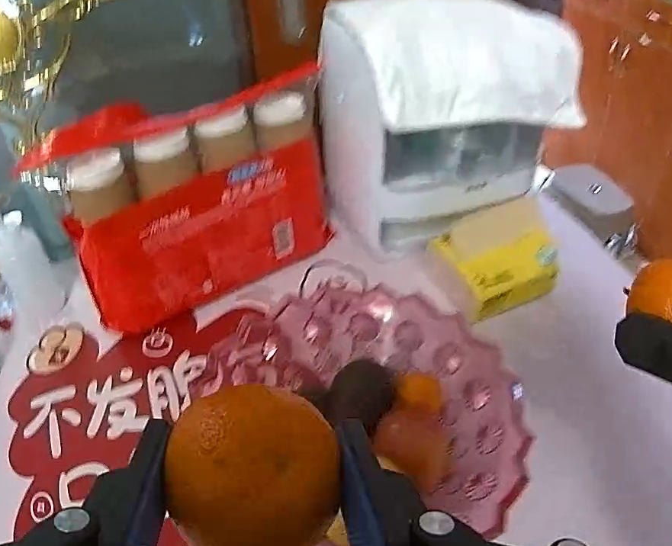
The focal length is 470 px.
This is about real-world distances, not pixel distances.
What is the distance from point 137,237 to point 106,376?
150 mm

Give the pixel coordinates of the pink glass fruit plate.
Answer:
[462,377]

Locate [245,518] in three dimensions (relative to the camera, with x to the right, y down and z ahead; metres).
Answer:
(-0.017, 0.050, 0.086)

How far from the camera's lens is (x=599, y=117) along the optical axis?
1738 mm

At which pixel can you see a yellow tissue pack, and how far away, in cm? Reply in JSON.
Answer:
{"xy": [502, 264], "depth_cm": 48.2}

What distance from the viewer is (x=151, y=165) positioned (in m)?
0.40

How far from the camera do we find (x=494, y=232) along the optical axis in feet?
1.60

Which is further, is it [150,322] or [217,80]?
[217,80]

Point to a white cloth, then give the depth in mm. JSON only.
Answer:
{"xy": [453, 72], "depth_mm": 403}

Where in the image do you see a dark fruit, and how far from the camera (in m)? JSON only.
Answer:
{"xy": [364, 389], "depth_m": 0.367}

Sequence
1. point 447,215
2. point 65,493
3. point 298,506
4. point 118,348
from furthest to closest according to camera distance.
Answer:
point 447,215 > point 118,348 > point 65,493 > point 298,506

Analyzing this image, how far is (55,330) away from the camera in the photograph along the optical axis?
0.47 meters

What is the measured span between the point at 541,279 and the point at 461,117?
20.1 centimetres

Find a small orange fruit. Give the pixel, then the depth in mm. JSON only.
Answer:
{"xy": [417, 393], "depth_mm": 372}

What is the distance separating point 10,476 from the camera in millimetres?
331

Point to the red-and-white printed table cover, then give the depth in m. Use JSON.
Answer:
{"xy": [89, 415], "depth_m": 0.392}

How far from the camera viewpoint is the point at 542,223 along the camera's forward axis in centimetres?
50.5

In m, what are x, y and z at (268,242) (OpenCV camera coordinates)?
(-0.072, -0.034, 0.507)

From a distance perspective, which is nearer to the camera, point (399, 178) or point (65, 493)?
point (65, 493)

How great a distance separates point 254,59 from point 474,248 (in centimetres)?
33.7

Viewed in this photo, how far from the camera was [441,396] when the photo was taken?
0.38 meters

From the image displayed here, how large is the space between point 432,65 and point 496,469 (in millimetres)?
340

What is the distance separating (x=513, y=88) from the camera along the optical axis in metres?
0.43
